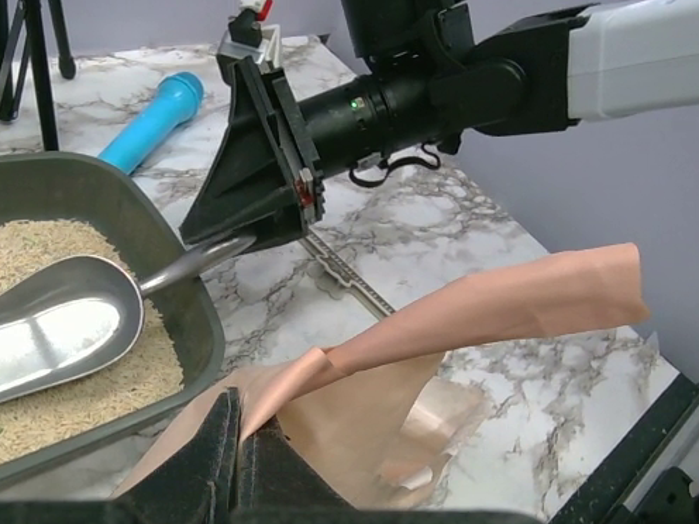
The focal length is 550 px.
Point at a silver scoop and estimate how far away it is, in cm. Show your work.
Location: (64, 323)
Edges: (74, 256), (121, 357)
Size in the image = sqrt((121 - 74)^2 + (357 - 256)^2) = 111 px
True size: about 7.7 cm
Distance from the camera = focal length * true size / size in the image = 550 * 7.7 / 111 = 38.2 cm
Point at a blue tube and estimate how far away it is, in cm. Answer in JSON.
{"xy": [174, 107], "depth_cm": 59.2}
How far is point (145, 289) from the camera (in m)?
0.39
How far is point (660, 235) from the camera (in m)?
0.65
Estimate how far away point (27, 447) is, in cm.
36.6
